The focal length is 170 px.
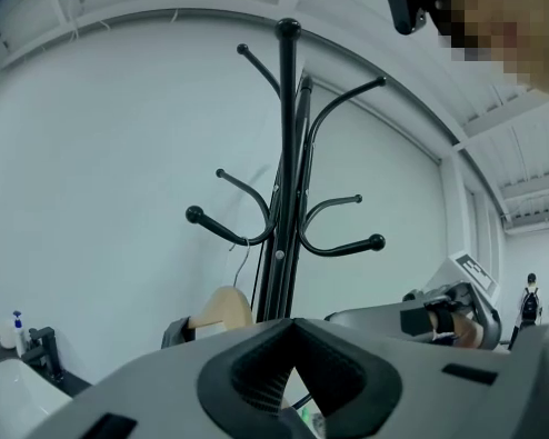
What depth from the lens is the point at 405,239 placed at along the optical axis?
0.881 metres

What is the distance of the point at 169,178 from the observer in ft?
1.677

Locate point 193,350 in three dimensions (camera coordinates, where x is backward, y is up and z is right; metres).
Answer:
(-0.062, -0.060, -0.040)

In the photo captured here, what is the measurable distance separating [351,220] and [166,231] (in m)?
0.801

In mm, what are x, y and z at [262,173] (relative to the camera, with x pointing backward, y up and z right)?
(-583, 159, -41)

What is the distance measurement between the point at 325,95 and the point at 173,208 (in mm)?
1113

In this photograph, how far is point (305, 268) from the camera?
0.706 m

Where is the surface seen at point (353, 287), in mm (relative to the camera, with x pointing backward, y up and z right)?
(-735, -336, 396)

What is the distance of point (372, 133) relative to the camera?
0.991m

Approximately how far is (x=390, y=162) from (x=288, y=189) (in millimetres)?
1144

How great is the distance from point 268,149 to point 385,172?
802 millimetres

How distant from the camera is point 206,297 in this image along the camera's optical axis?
1.497 feet

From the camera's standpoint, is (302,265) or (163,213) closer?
(163,213)

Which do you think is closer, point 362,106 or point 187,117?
point 187,117

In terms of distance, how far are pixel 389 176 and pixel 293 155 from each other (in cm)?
107.5

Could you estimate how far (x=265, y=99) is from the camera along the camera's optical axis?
0.661m

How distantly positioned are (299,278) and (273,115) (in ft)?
2.299

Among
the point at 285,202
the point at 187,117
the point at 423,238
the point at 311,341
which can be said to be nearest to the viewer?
the point at 311,341

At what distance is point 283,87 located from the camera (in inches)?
5.01

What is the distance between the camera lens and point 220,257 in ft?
1.620

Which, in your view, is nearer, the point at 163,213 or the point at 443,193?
the point at 163,213

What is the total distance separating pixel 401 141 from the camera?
1.074m

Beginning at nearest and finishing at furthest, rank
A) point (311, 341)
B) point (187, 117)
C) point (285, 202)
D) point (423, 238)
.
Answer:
1. point (311, 341)
2. point (285, 202)
3. point (187, 117)
4. point (423, 238)
